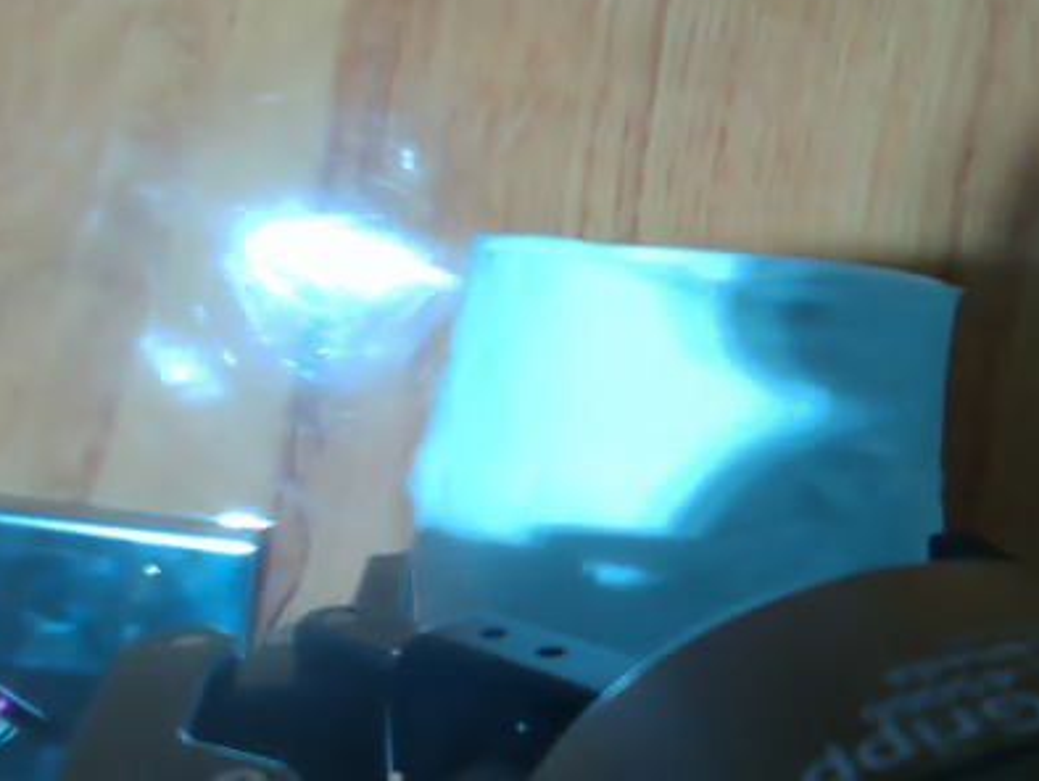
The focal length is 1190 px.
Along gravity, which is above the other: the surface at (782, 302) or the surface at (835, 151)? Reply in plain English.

The surface at (782, 302) is higher.

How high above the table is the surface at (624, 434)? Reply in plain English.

Its height is 87 mm.

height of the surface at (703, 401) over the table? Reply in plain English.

Its height is 89 mm.

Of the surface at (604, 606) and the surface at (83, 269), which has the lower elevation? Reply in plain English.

The surface at (83, 269) is lower.

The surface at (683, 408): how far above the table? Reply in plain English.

Its height is 88 mm.

